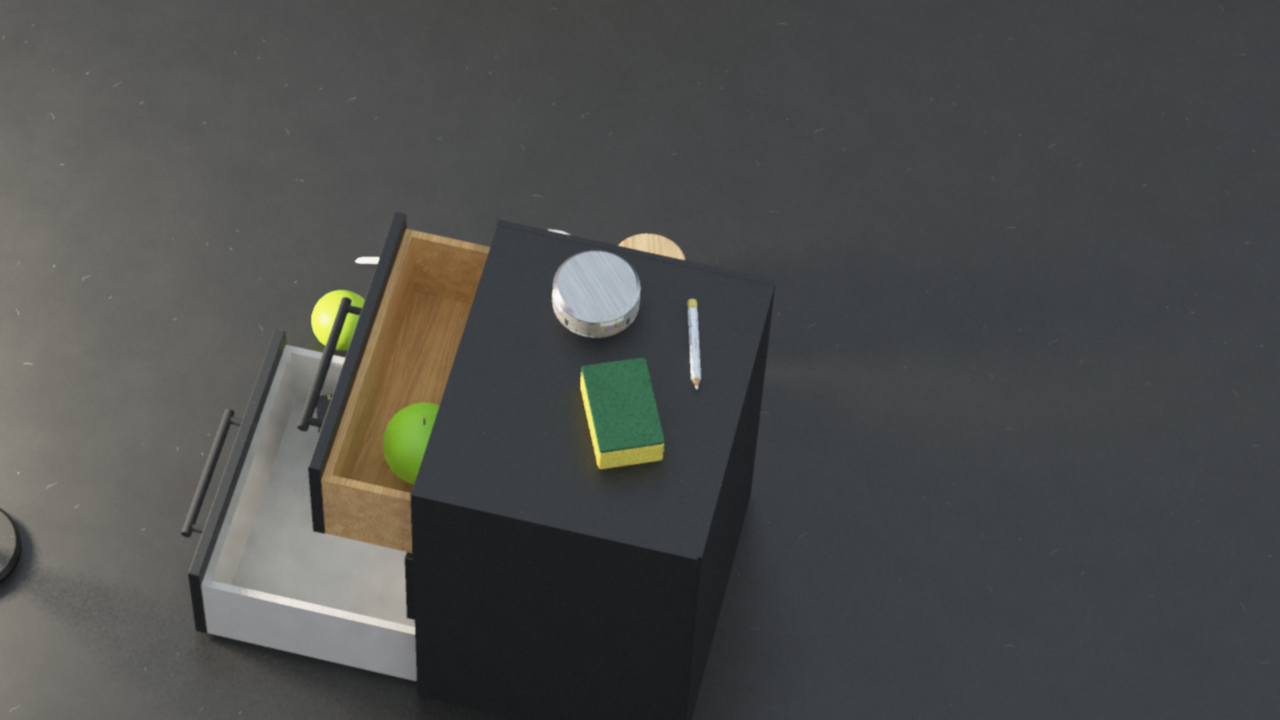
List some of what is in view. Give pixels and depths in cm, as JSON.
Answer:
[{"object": "pencil", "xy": [694, 342], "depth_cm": 361.2}, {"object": "can", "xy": [596, 294], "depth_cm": 360.7}]

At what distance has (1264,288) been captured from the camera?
4.176m

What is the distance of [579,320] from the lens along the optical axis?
11.799ft

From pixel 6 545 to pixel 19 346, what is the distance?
0.262 m

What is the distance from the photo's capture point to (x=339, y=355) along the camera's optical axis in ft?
13.404

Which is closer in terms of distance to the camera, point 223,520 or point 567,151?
point 223,520

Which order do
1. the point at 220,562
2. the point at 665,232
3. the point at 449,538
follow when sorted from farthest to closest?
the point at 665,232
the point at 220,562
the point at 449,538

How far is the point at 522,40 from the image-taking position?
4329 mm

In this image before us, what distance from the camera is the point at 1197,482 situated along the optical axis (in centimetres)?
403.5

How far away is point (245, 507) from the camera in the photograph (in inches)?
153.44

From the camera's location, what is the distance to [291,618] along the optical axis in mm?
3813

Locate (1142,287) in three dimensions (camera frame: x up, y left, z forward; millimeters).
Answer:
(81, -564, 4171)

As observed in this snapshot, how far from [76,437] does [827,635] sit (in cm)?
83.8

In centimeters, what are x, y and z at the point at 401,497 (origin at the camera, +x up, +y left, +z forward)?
(-13.1, 22.8, 355.4)

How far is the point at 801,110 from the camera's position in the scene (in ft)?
14.069

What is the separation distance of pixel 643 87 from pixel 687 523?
91.7 centimetres

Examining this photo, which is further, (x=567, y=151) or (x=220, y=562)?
(x=567, y=151)

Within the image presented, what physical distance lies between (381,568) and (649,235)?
46.3 cm
